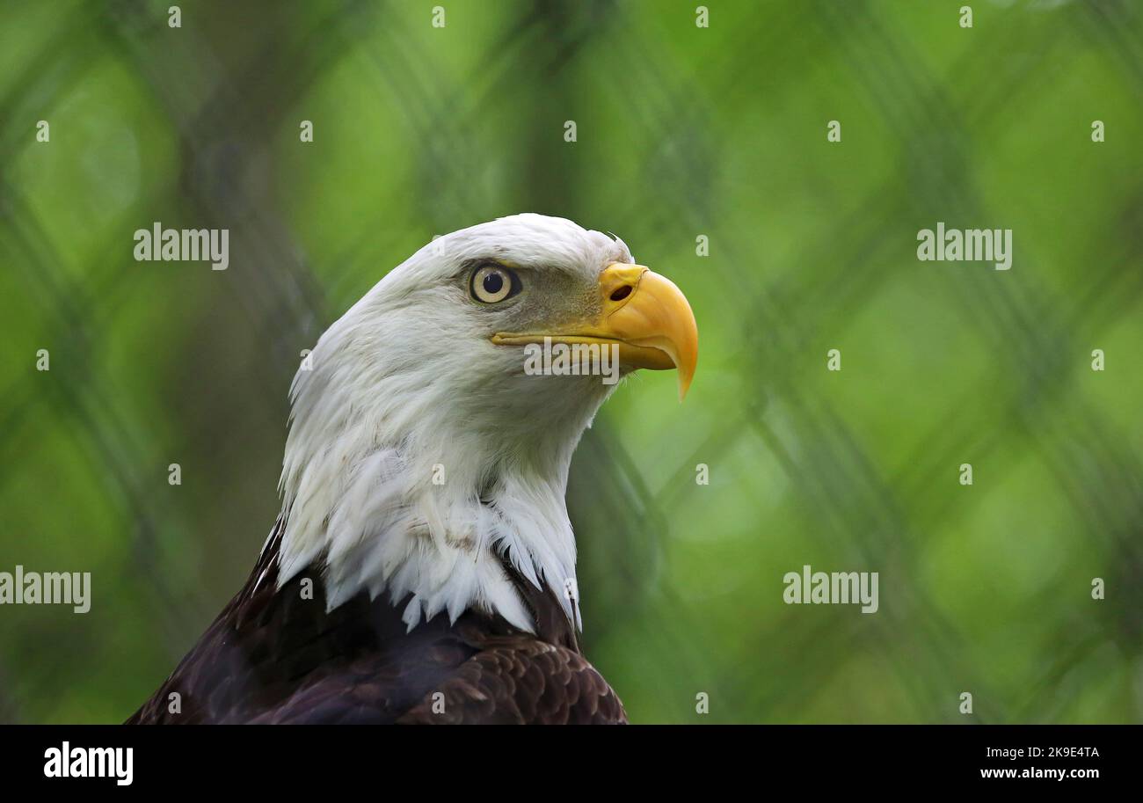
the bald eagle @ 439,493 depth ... 0.564 meters
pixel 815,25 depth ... 0.701 meters
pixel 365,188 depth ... 0.653 meters
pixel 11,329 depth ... 0.657 meters
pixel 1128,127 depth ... 0.719 meters
